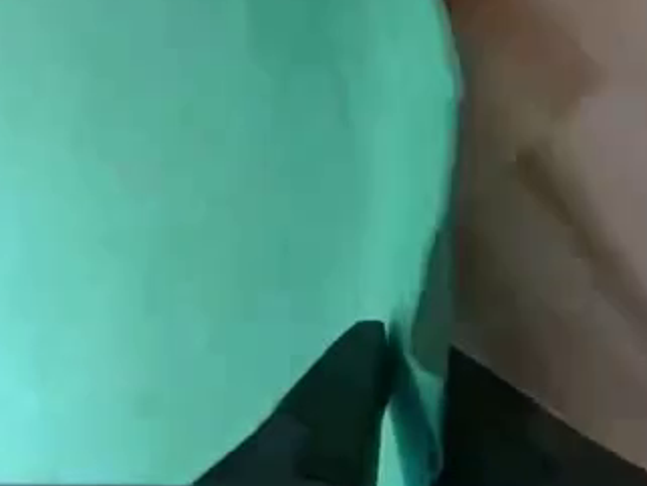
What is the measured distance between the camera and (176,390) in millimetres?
158

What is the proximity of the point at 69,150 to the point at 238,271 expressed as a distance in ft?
0.25

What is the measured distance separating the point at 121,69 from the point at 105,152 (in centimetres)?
2.3

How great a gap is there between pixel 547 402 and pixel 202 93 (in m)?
0.11

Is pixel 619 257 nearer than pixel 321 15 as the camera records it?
Yes

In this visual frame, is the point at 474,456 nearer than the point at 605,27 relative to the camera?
Yes

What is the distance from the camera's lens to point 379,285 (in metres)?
0.13

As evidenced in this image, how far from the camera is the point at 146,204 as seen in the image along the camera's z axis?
0.17 meters

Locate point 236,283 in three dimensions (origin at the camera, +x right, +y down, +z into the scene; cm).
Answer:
(-2.0, 0.9, 15.0)

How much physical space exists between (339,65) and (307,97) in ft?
0.03

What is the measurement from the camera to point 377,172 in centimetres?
13.1

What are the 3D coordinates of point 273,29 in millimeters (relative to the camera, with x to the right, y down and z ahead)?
(-12, -49, 149)

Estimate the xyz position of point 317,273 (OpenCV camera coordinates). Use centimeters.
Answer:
(-0.1, 0.6, 13.7)

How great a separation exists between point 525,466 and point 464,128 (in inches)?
2.93

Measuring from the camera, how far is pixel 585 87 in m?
0.11

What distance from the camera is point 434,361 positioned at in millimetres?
87

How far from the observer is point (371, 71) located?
0.436 ft

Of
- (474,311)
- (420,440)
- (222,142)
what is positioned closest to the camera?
(420,440)

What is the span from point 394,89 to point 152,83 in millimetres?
74

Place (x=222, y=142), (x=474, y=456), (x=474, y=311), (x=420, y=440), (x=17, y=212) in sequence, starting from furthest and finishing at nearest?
(x=17, y=212) > (x=222, y=142) > (x=474, y=311) > (x=420, y=440) > (x=474, y=456)

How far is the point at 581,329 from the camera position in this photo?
0.10 m

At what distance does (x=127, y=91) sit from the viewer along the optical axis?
0.584 feet
